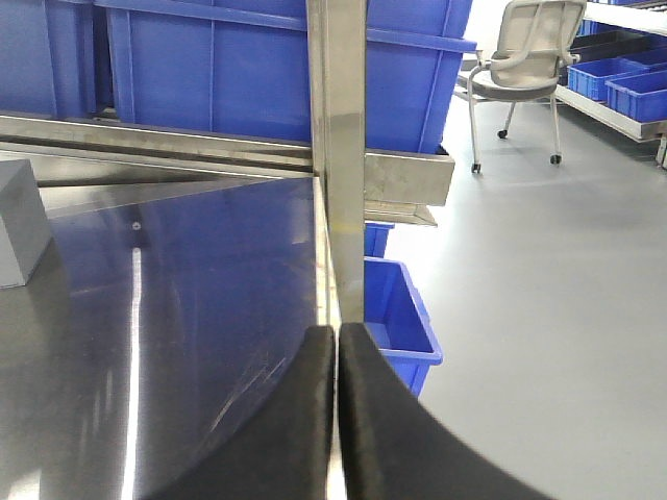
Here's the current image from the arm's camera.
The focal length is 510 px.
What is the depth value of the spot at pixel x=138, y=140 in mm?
651
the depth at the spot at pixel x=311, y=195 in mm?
583
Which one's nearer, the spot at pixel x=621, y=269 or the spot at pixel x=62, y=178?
spot at pixel x=62, y=178
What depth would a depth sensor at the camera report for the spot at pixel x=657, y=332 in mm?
1561
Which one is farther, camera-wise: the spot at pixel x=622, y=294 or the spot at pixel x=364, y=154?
spot at pixel x=622, y=294
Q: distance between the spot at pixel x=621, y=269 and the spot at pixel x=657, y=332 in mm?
356
